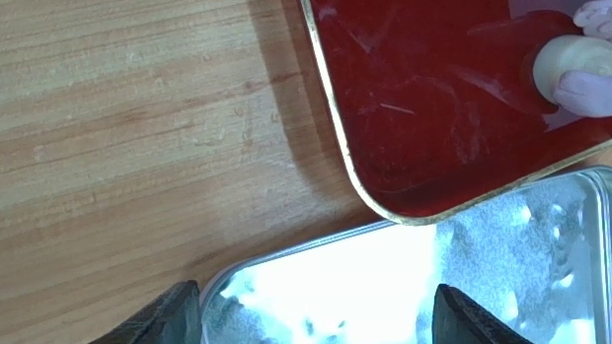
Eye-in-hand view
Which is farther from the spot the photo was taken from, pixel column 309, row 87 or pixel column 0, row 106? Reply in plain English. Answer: It's pixel column 309, row 87.
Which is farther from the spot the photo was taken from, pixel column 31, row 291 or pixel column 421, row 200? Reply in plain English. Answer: It's pixel column 421, row 200.
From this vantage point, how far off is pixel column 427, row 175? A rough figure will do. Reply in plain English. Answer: Depth: 23 cm.
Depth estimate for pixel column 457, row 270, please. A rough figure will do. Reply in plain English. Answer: Its depth is about 24 cm.
